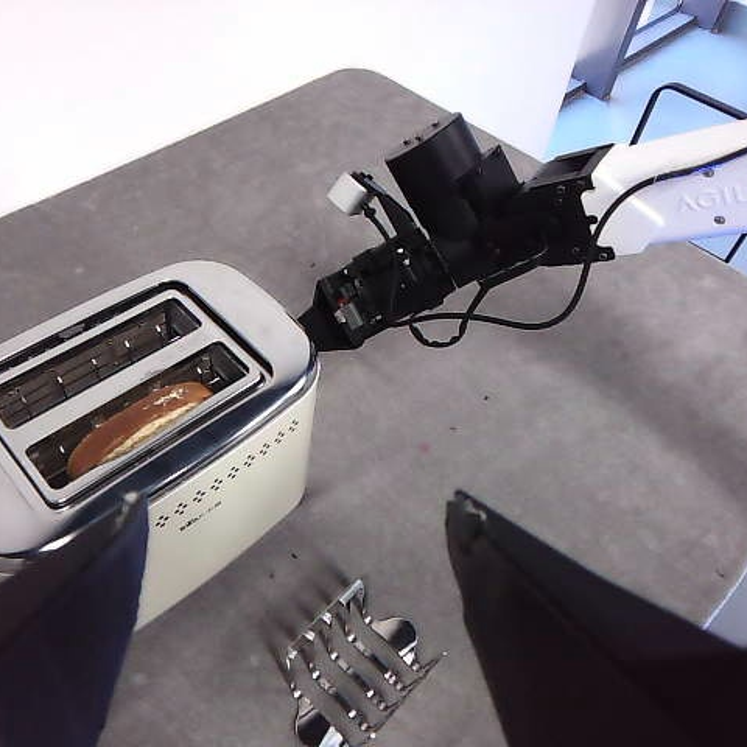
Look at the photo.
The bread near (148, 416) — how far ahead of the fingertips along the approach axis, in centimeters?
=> 27.3 centimeters
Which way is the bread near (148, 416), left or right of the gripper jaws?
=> left
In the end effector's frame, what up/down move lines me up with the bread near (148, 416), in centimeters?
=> 10.0 centimeters down
